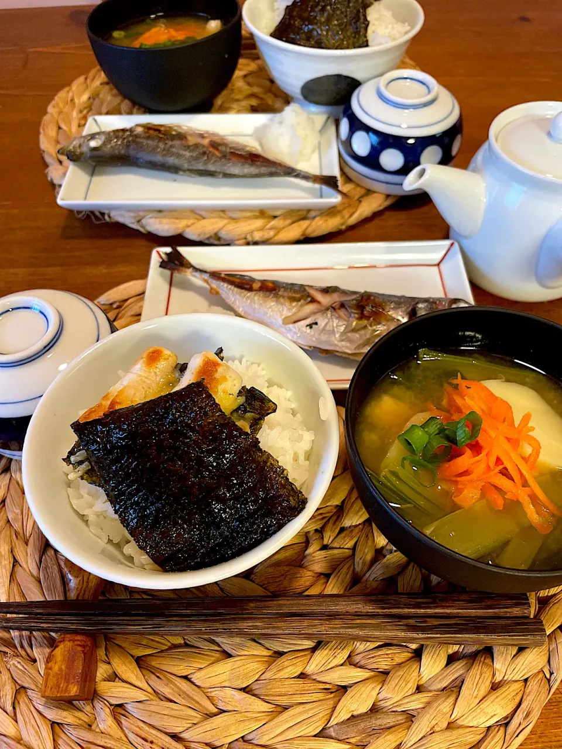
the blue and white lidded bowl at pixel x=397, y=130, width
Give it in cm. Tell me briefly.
Looks like 9.0 cm.
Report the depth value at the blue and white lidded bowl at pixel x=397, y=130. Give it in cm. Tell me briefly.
Depth: 44.2 cm.
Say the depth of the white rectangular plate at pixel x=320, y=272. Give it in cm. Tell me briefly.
44.1 cm from the camera.
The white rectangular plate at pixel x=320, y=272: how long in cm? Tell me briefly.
Around 21.2 cm long.
